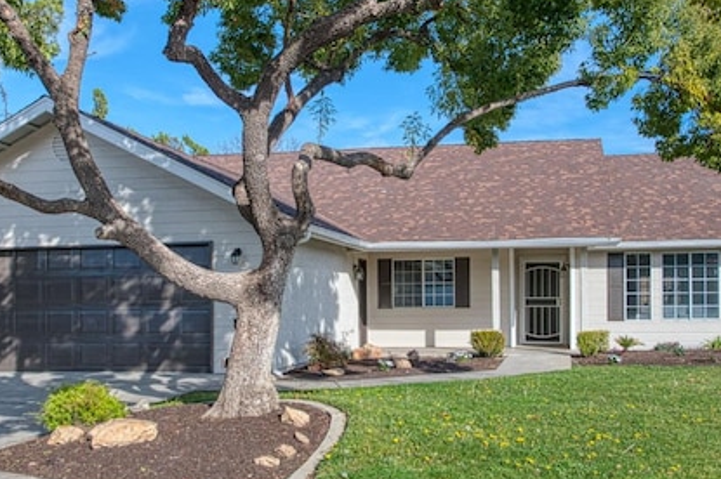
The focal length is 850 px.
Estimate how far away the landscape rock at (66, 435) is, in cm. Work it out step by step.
Edge pixels: (46, 439), (85, 430)
Physical size ≈ 40.4 cm
Apparent size = √((85 - 46)² + (439 - 430)²) = 40 px
Depth = focal length × physical size / apparent size = 850 × 40.4 / 40 = 858.5 cm
